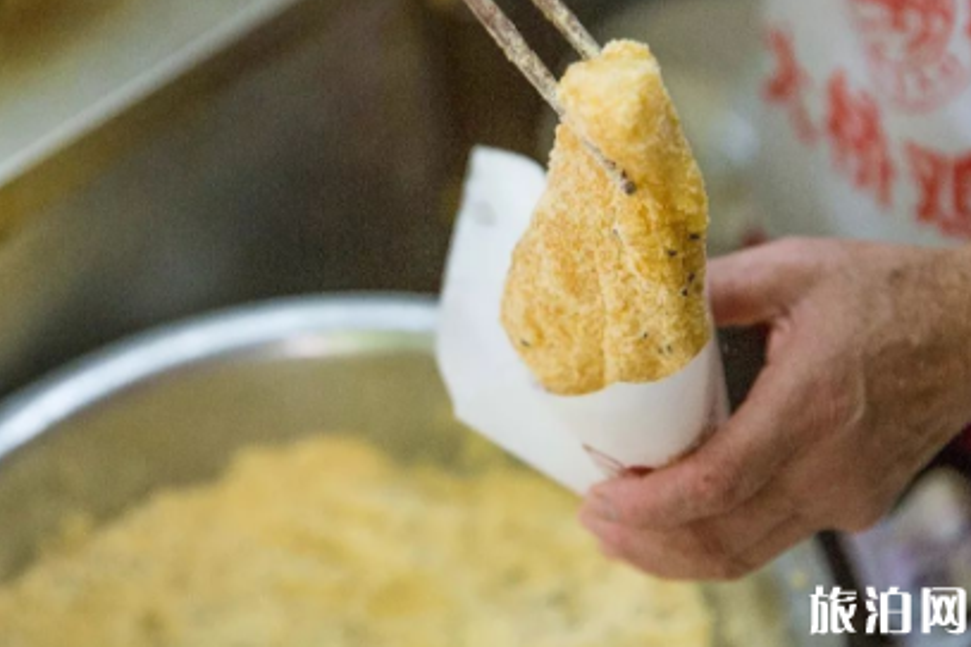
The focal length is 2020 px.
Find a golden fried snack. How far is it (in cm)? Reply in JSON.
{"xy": [614, 237], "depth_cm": 64.7}
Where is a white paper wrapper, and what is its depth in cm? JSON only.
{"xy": [511, 383], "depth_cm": 73.1}
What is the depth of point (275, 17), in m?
0.991
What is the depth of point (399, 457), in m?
0.963
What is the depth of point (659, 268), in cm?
64.3
